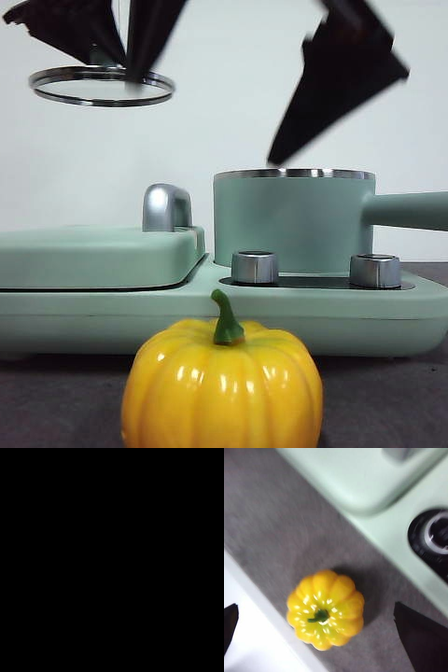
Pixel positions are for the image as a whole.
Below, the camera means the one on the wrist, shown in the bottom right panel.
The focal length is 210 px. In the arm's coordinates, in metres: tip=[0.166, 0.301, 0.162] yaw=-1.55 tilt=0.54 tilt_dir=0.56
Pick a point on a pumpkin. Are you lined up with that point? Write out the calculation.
Pumpkin: at (326, 609)
Going straight down, the gripper lands at: (343, 596)
Gap right in the picture ~ -0.017 m
Gap up in the picture ~ -0.014 m
Picture right, in the arm's axes = (cos(yaw), sin(yaw)) = (cos(-1.55), sin(-1.55)) = (0.021, -1.000)
Picture up, in the arm's axes = (-sin(yaw), cos(yaw)) = (1.000, 0.021)
Move = gap right * picture right + gap up * picture up = -0.017 * (0.021, -1.000) + (-0.014) * (1.000, 0.021) = (-0.014, 0.017) m
New position = tip + move = (0.166, 0.301) + (-0.014, 0.017) = (0.152, 0.318) m
Length of the move = sqrt((-0.014)**2 + 0.017**2) = 0.022 m
Lined up (within 0.02 m)? 0.022 >= 0.02, so no
